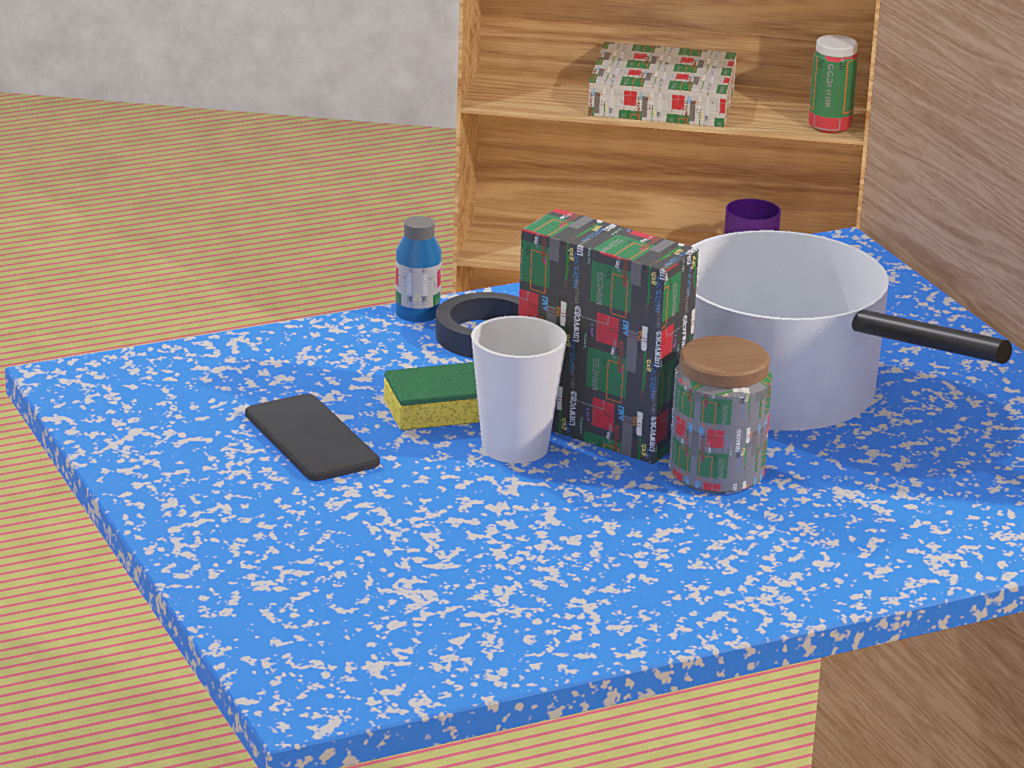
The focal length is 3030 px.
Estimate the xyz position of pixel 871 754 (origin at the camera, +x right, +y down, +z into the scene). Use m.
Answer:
(0.406, 0.418, 3.417)

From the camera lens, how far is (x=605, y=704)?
2.424m

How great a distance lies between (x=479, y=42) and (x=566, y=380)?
2041 millimetres

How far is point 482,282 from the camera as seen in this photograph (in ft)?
16.107

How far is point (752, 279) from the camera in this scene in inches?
115.85

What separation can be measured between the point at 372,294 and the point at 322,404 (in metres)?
2.384

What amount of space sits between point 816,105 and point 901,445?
5.899 feet

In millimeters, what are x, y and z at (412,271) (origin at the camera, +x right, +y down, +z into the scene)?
(-97, -110, 2960)

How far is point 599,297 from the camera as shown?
2698mm

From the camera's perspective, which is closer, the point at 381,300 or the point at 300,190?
the point at 381,300

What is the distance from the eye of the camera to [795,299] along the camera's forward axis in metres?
2.950

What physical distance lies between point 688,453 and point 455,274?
204.4cm

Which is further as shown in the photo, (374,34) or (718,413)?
(374,34)

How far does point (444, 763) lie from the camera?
3912mm

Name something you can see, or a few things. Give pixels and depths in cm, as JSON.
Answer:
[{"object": "pot", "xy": [818, 350], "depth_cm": 276.7}, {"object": "jar", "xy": [720, 414], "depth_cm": 264.7}]

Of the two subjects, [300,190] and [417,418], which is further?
[300,190]

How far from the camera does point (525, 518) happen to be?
8.655 feet

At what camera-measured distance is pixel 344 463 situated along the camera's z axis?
8.860ft
